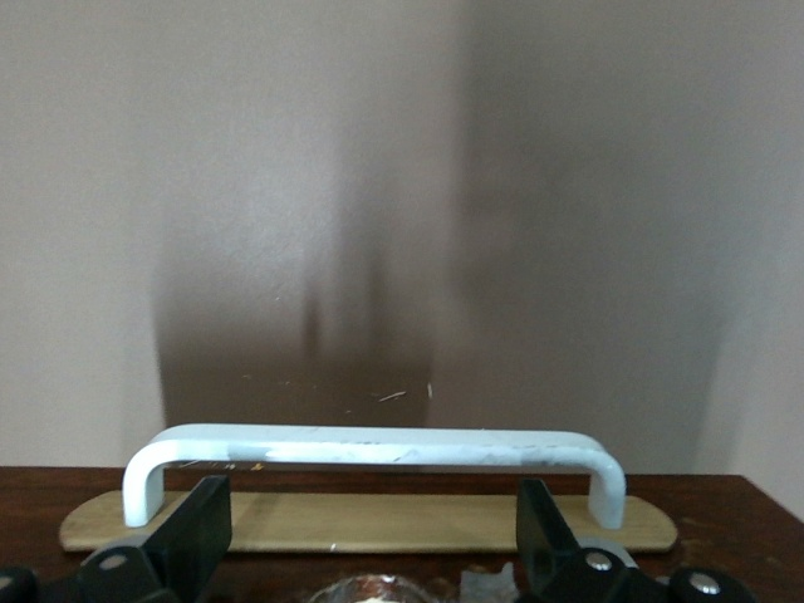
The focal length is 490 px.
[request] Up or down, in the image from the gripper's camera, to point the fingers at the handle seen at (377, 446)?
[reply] Up.
